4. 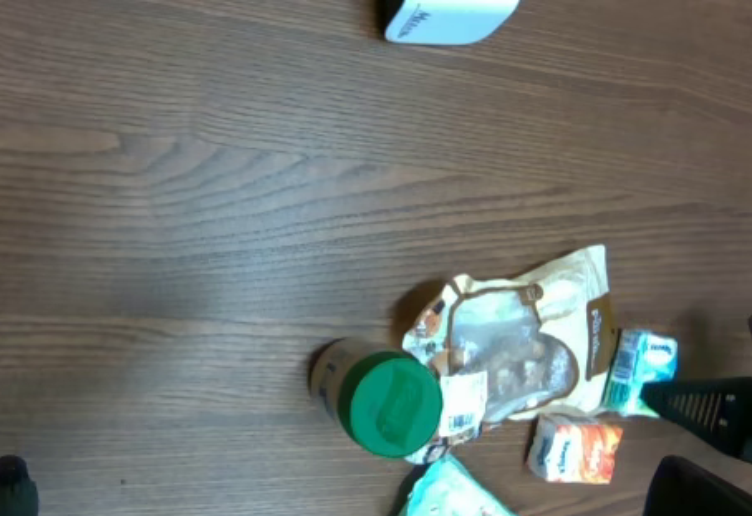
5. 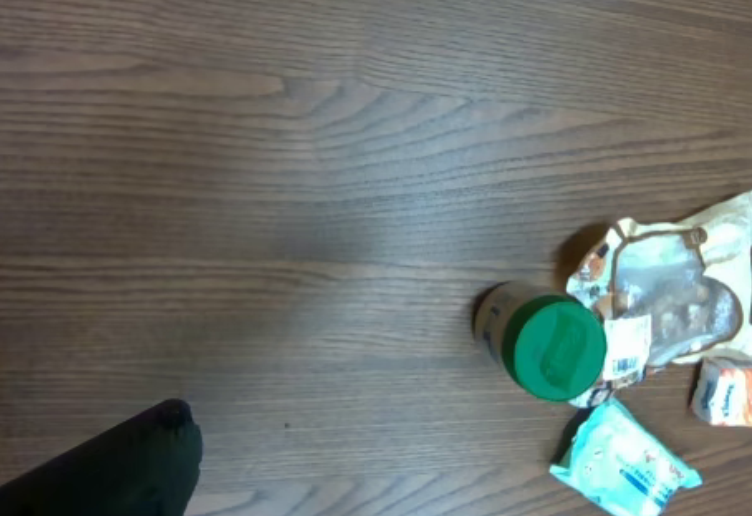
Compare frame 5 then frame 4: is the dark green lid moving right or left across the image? left
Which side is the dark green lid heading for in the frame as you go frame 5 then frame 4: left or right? left
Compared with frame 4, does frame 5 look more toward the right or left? left
